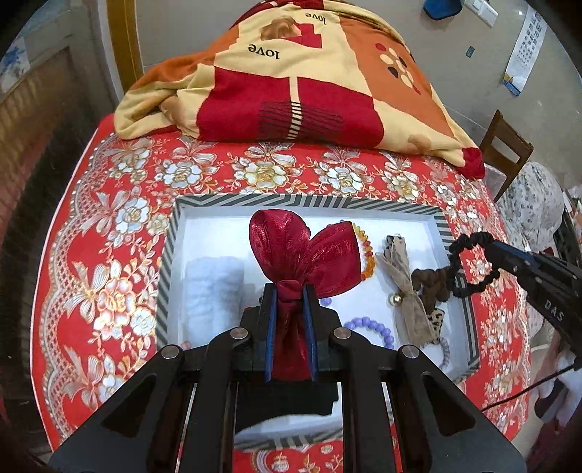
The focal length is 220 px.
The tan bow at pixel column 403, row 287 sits 21 centimeters from the camera.
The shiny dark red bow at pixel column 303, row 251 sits 13 centimeters from the camera.
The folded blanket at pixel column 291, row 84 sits 29 centimeters from the camera.
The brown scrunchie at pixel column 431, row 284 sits 22 centimeters from the camera.
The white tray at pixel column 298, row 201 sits 23 centimeters from the camera.
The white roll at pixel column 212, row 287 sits 16 centimeters from the camera.
